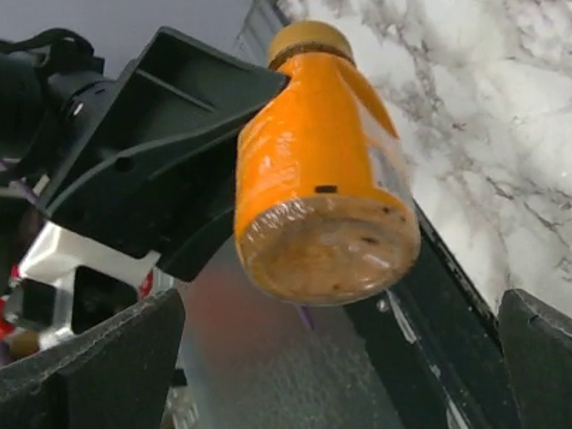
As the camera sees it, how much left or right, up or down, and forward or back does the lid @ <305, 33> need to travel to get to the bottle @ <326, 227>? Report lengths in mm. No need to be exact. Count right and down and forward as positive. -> [13, 82, -63]
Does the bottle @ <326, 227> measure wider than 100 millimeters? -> no
